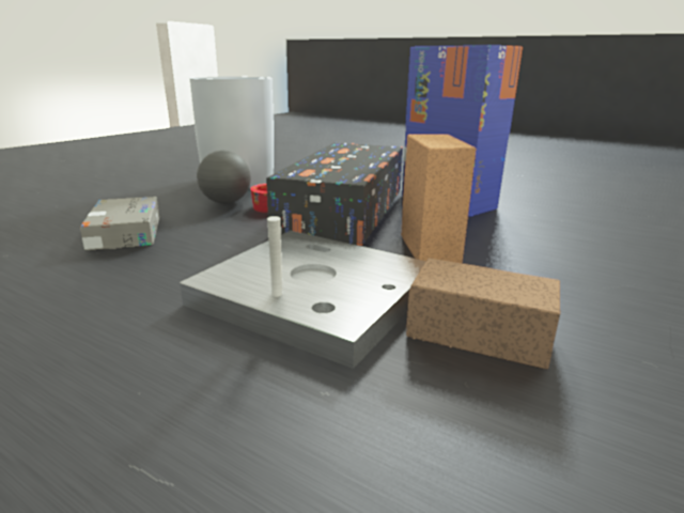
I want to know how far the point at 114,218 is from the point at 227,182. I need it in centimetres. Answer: 12.1 cm
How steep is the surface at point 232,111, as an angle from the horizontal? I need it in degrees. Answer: 89°
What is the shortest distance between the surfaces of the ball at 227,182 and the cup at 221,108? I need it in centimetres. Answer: 2.6 cm
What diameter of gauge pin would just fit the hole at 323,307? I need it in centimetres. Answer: 1.4 cm
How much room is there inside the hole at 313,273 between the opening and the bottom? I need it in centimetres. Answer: 0.4 cm
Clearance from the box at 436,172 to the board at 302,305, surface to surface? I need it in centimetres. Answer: 2.6 cm
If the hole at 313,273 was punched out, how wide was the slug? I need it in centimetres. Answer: 3.1 cm
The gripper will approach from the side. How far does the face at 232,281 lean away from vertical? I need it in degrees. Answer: 90°
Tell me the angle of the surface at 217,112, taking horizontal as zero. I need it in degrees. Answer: 89°
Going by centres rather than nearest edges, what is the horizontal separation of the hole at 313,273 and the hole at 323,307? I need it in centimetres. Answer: 4.7 cm
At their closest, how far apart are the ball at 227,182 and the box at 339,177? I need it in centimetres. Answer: 6.0 cm
